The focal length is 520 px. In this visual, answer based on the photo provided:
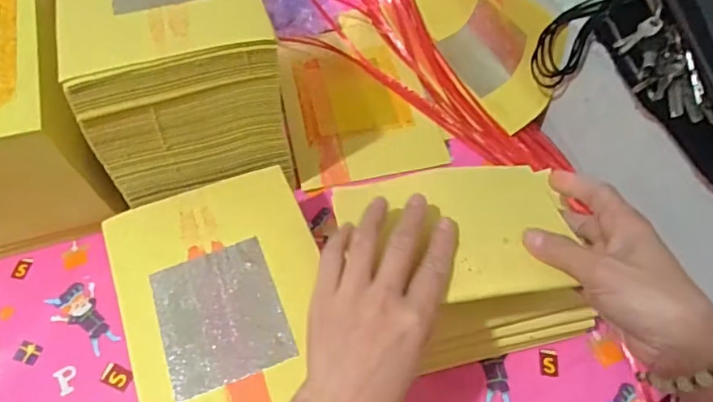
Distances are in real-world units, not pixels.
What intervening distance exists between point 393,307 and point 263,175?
208mm

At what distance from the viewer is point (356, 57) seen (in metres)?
0.646

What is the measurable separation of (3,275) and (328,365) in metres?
0.378

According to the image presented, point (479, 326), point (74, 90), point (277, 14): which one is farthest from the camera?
point (277, 14)

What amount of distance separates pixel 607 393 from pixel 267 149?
36.3cm

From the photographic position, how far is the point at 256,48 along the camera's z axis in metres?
0.399

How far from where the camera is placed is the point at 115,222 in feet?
1.425

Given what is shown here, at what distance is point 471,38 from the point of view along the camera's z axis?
636mm

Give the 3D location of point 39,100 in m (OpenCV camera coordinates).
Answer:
(-0.252, -0.080, 0.409)

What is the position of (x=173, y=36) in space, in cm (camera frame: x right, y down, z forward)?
(-13.7, -12.4, 39.2)

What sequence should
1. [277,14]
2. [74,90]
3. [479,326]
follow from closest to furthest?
[74,90], [479,326], [277,14]

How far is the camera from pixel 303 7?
650 mm

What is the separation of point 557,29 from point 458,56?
151 millimetres

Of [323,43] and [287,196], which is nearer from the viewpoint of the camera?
[287,196]

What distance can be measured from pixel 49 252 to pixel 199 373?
24.8cm

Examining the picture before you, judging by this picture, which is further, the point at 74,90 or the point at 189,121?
the point at 189,121

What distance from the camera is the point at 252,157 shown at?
0.490m

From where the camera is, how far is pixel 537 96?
56.9 centimetres

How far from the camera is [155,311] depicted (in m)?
0.394

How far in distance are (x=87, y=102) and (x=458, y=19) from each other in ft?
1.450

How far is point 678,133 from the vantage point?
0.411 metres

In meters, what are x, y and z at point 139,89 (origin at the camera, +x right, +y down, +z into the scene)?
(-0.163, -0.084, 0.391)

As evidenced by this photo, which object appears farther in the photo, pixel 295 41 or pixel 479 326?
pixel 295 41
